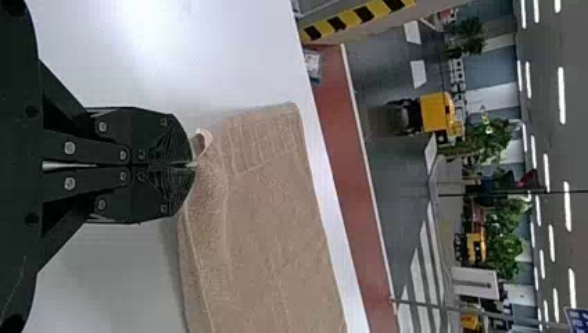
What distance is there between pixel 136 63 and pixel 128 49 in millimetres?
14

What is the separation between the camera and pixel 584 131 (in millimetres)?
5422

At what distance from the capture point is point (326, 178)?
0.569 m

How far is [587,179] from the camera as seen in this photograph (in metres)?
5.577

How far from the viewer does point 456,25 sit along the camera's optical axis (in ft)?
40.064

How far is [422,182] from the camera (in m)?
5.787

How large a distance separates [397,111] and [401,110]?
0.426 ft

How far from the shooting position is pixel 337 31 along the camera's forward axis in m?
2.049

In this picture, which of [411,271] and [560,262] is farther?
[560,262]

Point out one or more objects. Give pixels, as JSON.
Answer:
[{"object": "towel", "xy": [264, 222]}]

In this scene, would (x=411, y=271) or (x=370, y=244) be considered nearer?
(x=370, y=244)

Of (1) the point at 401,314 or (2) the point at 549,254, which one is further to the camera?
(2) the point at 549,254

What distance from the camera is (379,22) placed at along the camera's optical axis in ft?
7.268

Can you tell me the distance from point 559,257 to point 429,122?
7092mm

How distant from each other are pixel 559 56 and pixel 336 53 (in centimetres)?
653.0

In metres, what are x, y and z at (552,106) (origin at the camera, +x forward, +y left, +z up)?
(7.315, -6.361, 1.456)

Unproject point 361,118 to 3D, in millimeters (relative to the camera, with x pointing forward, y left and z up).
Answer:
(3190, -712, 495)

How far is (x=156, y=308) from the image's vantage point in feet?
0.950
